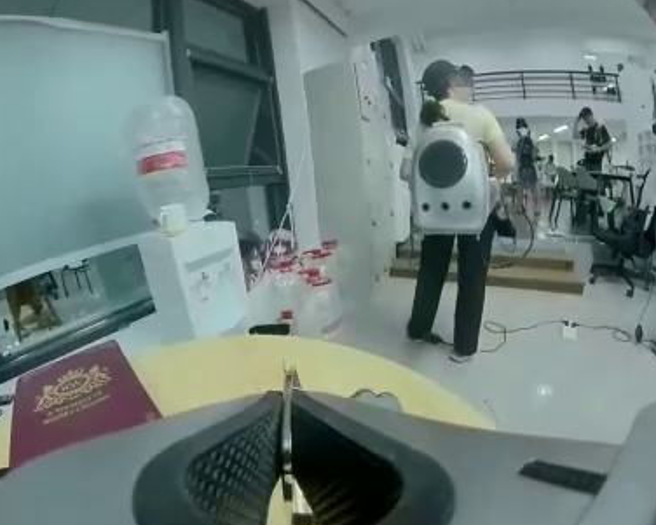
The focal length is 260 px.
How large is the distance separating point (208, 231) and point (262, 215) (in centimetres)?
145.0

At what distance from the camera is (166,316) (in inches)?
35.39

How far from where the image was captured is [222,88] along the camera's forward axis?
1.57 m

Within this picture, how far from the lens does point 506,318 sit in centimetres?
166.3

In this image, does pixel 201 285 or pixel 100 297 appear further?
pixel 100 297

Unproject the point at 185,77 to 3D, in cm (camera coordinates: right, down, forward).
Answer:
(-76.7, -108.3, 119.6)

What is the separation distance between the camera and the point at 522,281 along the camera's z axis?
1.97m

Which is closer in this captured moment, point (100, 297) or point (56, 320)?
point (56, 320)

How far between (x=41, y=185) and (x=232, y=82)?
4.767 ft

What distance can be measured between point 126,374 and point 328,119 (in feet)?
6.63

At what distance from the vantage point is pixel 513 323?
62.85 inches

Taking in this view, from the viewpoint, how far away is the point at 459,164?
0.97 m

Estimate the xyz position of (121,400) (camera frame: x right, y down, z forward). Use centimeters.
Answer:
(-20.7, 14.5, 20.0)

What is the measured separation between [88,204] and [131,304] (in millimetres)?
610

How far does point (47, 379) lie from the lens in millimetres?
191

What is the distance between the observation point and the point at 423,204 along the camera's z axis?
1.07 meters

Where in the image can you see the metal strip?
[285,428]
